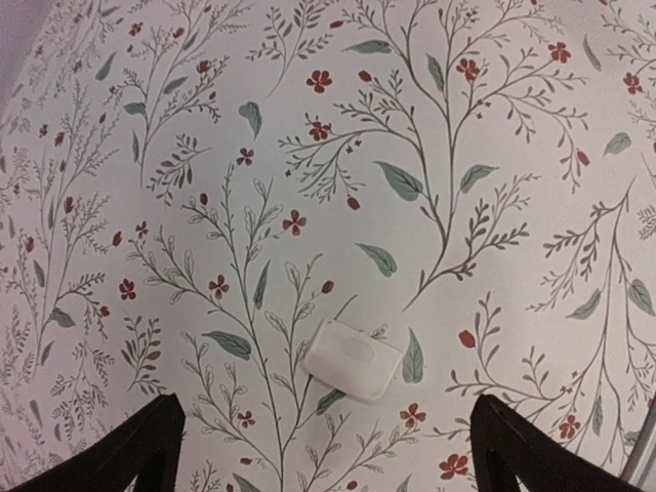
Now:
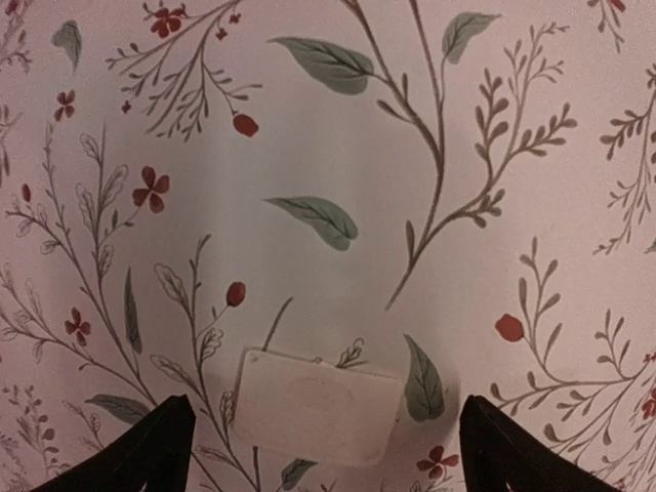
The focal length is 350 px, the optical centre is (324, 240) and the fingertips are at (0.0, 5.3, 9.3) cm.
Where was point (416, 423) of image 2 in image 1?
[404, 383]
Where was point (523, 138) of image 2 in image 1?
[493, 238]
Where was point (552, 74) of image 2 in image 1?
[520, 205]
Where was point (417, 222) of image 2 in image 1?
[427, 271]
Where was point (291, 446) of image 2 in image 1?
[331, 380]
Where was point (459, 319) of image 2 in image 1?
[439, 326]
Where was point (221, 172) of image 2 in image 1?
[336, 224]
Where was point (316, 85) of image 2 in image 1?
[392, 192]
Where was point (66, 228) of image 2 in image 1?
[231, 228]
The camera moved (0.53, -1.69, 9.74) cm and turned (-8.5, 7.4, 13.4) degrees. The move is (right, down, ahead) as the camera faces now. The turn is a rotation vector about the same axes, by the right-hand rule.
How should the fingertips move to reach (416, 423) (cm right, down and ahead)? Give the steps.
Same point in image 1: (404, 383)
Lens distortion: large, but it has little effect on this depth
Without the rotation = (404, 383) rotated by (8.5, -7.4, -13.4) degrees = (378, 308)
Disparity in y = 308 - 423 = -115 px
Pixels from centre = 308 - 240 = 68 px
Depth = (focal length · move down - pixels from centre · move ahead) / disparity = (350 · (-1.69) - 68 · 9.74) / (-115) = (-591.5 - 662.32) / (-115) = -1253.82 / (-115) = 10.9 cm
Right of the camera ≈ 3.2 cm
Down from the camera ≈ 6.4 cm
Offset = (right, down, depth) - fingertips = (3.2, 6.4, 10.9) - (0.0, 5.3, 9.3) = (3.2, 1.1, 1.6) cm
If I closed now, would that point be between the fingertips? maybe
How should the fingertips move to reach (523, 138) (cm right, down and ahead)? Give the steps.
Same point in image 1: (493, 238)
Lens distortion: large, but it has little effect on this depth
Without the rotation = (493, 238) rotated by (8.5, -7.4, -13.4) degrees = (432, 155)
Disparity in x = 432 - 523 = -91 px
Pixels from centre = 432 - 324 = 108 px
Depth = (focal length · move right - pixels from centre · move ahead) / disparity = (350 · 0.53 - 108 · 9.74) / (-91) = (185.5 - 1051.92) / (-91) = -866.42 / (-91) = 9.5 cm
Right of the camera ≈ 6.2 cm
Down from the camera ≈ -3.2 cm
Offset = (right, down, depth) - fingertips = (6.2, -3.2, 9.5) - (0.0, 5.3, 9.3) = (6.2, -8.5, 0.2) cm
If I closed now, would that point be between the fingertips? no
